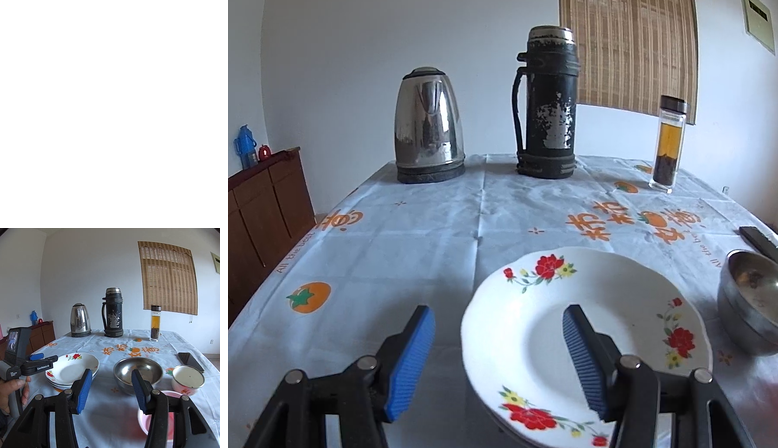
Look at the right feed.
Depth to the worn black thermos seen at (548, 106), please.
49.2 cm.
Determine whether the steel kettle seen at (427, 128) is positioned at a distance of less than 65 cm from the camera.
Yes.
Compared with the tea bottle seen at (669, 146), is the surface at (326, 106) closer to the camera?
No.
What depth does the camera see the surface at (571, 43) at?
43.7 cm.
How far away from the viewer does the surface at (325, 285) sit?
25.0 cm.
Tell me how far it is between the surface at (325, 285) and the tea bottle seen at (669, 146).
67.3 cm.
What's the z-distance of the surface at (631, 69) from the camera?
154.7 cm.
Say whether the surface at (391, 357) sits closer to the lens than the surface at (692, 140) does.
Yes.
